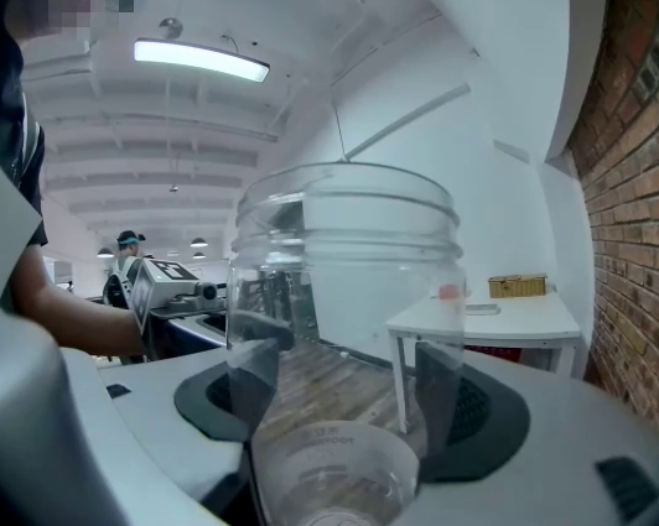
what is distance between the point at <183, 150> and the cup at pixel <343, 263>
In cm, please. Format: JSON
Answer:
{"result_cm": 446.8}
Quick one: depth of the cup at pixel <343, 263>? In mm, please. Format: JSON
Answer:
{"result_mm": 63}
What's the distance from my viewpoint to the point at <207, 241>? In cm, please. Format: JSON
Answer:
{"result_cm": 607.5}
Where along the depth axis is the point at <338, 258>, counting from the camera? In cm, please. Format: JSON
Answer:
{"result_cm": 6.3}
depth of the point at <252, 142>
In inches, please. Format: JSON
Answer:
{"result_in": 124.5}
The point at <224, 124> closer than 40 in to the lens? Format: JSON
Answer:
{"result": false}
